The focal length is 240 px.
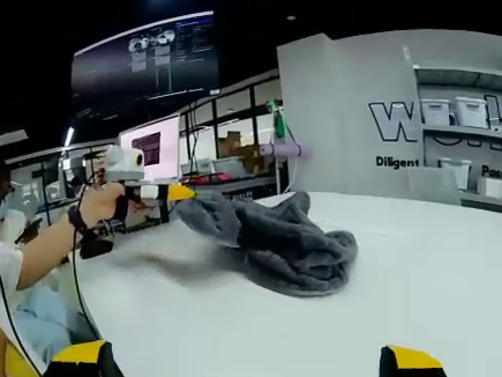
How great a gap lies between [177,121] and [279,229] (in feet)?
1.96

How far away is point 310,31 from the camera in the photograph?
2.63 m

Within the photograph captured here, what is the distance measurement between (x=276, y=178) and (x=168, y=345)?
277.9cm

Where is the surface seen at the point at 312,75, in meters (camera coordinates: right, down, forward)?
(0.751, -1.435, 2.768)

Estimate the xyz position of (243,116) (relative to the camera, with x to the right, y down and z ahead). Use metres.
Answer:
(-0.117, -1.256, 4.174)

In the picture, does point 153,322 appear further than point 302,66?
No

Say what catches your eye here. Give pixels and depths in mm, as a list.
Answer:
- towel (281, 240): 362 mm
- monitor (148, 145): 840 mm
- table (431, 293): 250 mm

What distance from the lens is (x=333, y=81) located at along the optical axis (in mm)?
2623

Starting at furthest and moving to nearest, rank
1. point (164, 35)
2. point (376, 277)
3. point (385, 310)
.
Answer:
1. point (164, 35)
2. point (376, 277)
3. point (385, 310)

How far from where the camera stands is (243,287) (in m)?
0.34

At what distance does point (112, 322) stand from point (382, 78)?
2.96 m

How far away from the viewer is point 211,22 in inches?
28.78

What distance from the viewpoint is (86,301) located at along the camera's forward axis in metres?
0.30

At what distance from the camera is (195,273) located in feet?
1.31

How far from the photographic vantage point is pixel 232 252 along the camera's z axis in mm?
488

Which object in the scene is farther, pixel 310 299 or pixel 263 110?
pixel 263 110

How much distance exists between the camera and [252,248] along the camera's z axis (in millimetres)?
385

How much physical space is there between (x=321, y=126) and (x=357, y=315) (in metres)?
2.81
